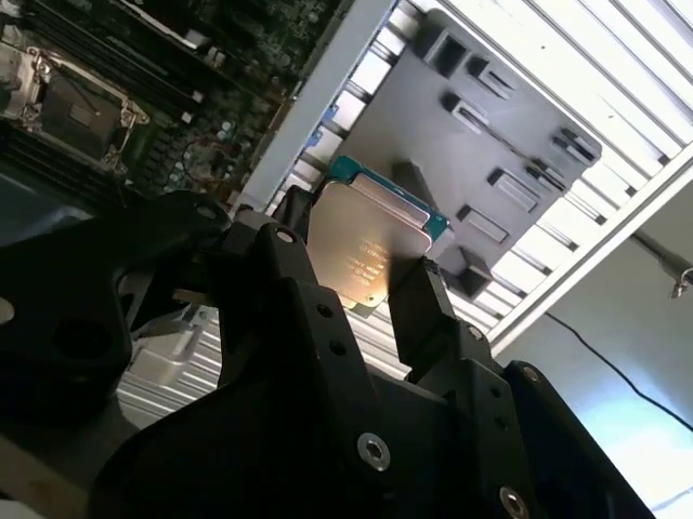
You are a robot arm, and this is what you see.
Q: Where in the image do you see the grey plastic fixture plate, and how far from the camera (in cm)?
A: [476, 141], 41.1cm
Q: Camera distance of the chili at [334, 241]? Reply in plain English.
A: I can't see the chili here.
Q: Depth estimate for pixel [614, 146], please. Reply in plain English.
A: 42.4cm from the camera.
